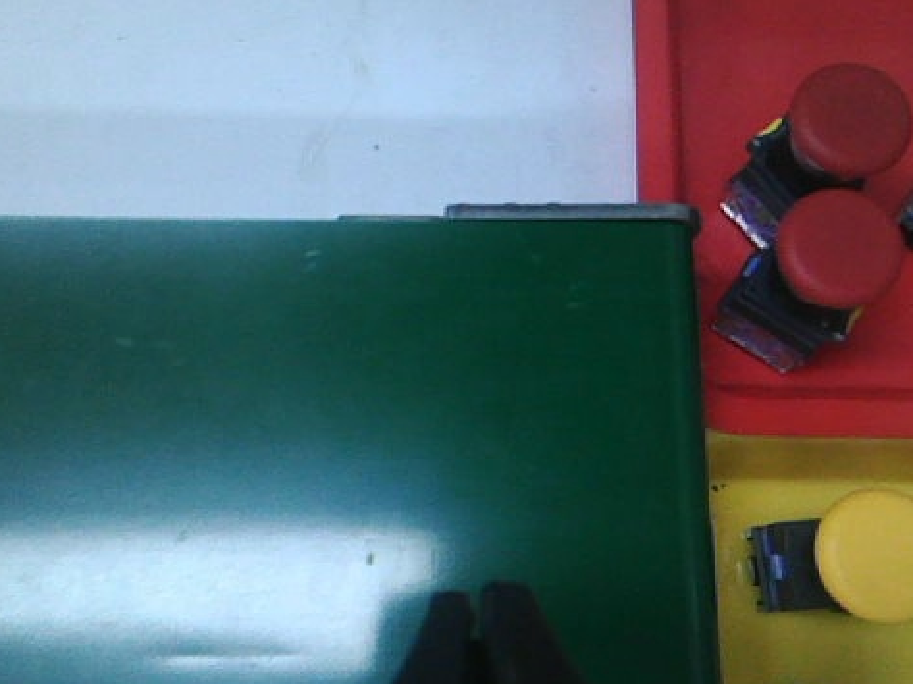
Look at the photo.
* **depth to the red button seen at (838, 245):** 0.284 meters
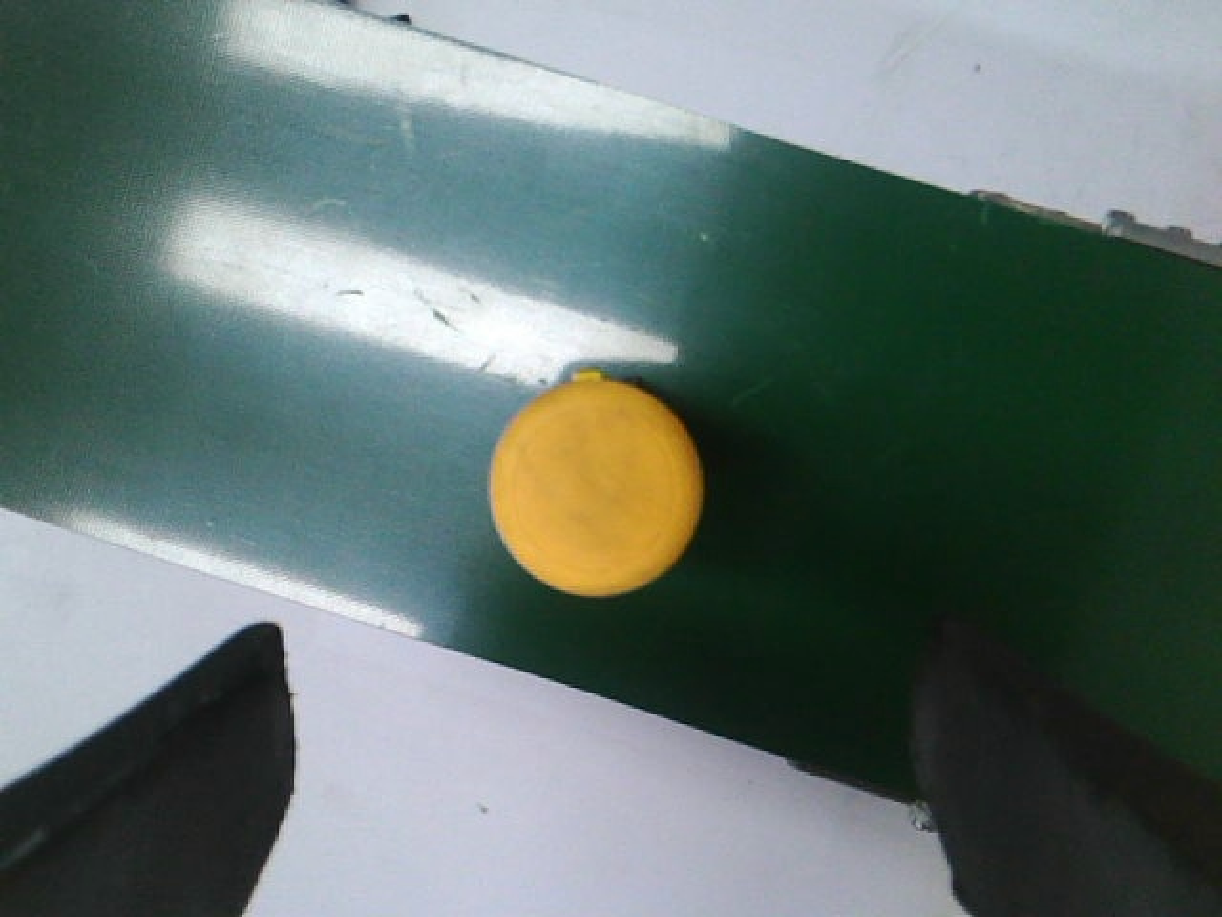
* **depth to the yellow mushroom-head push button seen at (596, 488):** 0.174 meters
